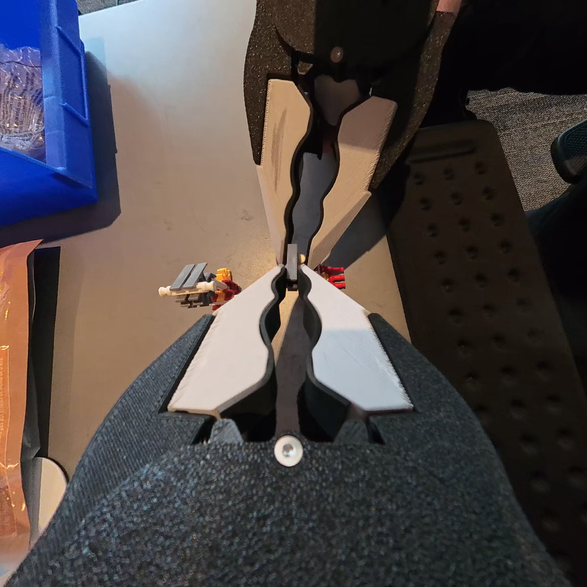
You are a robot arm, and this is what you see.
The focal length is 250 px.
Q: The spot at (242, 386) closer than 2 inches to the lens? Return a boolean.
A: False
Q: How far is the spot at (427, 206) located from the spot at (70, 394)? (in inches) Reply in plain English.
A: The actual distance between the spot at (427, 206) and the spot at (70, 394) is close to 13.2 inches.
Q: By how much does the camera's distance to the spot at (70, 394) exceed its distance to the spot at (211, 361)? (in inches) Reply in plain English.
A: The depth offset of the spot at (70, 394) relative to the spot at (211, 361) is 5.4 inches.
Q: camera distance: the spot at (59, 327) less than the spot at (427, 206)? Return a boolean.
A: False
